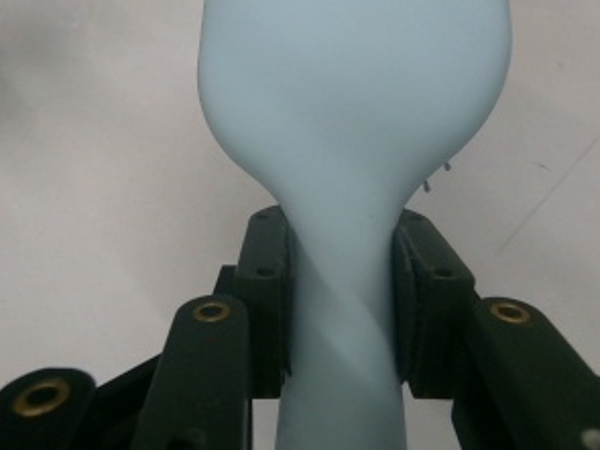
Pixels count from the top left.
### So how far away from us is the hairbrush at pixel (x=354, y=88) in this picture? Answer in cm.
Approx. 8.3 centimetres

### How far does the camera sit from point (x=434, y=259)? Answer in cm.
Approx. 8.0 centimetres

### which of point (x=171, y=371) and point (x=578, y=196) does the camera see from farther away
Point (x=578, y=196)

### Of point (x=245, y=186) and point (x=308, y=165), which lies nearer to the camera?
Point (x=308, y=165)

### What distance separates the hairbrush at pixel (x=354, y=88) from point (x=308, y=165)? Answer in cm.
Approx. 1.7 centimetres

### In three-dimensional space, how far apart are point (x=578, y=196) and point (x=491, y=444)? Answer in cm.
Approx. 16.4 centimetres

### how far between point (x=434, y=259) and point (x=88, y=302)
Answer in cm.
Approx. 16.8 centimetres

